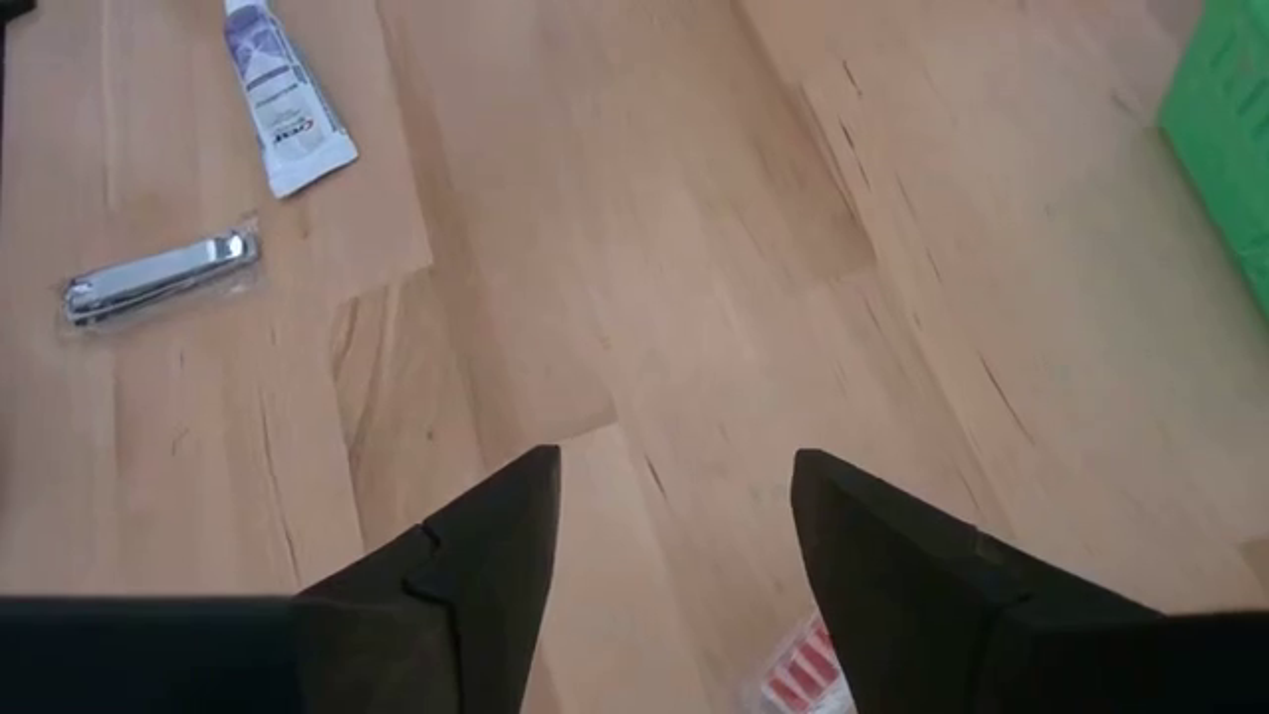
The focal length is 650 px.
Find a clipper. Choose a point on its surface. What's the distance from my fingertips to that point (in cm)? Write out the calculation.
Where the fingertips would meet: at (691, 469), depth ≈ 10.9 cm
Clipper: at (161, 278), depth ≈ 24.4 cm
Ahead = object depth - fingertip depth = 24.4 - 10.9 = 13.5 cm
Right of the fingertips ≈ -18.9 cm
Down from the fingertips ≈ -4.9 cm
Straight-line distance = √(ahead² + right² + down²) = √(13.5² + (-18.9)² + (-4.9)²) = 23.7 cm
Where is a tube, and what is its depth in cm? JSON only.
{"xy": [288, 90], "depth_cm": 25.7}
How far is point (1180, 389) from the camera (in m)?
0.171
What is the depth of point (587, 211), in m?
0.225
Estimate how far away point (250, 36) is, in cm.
26.0
